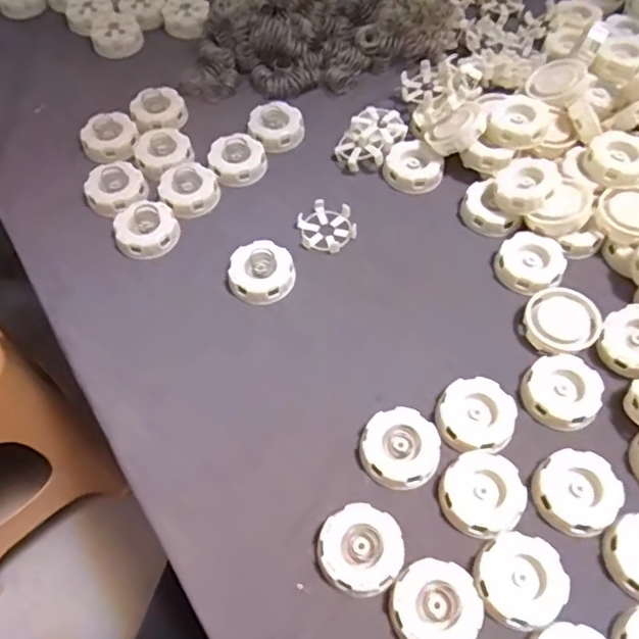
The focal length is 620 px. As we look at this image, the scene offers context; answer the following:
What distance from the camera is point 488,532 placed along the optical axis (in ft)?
1.499

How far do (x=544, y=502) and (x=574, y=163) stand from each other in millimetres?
346

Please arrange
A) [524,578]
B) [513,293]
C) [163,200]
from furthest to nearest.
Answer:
[163,200], [513,293], [524,578]

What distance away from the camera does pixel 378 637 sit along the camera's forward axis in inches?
17.18

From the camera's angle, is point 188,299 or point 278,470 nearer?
point 278,470

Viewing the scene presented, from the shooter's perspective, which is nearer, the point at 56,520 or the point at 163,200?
the point at 163,200

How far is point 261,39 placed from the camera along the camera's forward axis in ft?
2.417

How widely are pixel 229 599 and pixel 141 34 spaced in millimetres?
698

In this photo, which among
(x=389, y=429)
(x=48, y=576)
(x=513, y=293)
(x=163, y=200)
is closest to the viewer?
(x=389, y=429)

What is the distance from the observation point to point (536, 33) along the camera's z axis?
0.780 metres

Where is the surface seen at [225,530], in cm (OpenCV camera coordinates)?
(-7.2, 16.0, 46.6)

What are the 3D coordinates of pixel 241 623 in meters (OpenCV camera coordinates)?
(-0.056, 0.216, 0.438)

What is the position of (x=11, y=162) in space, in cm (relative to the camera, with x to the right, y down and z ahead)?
(-34.2, -17.4, 68.4)

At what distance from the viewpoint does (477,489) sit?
0.474m

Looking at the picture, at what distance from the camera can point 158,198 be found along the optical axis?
64.6 centimetres

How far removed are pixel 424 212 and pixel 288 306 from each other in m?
0.179

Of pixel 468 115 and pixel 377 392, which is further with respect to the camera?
pixel 468 115

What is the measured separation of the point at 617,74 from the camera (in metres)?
0.674

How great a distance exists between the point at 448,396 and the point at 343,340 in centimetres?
11.2

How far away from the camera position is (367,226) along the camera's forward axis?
0.631m

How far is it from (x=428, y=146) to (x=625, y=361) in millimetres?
297

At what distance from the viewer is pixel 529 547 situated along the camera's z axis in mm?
442

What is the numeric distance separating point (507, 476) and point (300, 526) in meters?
0.163
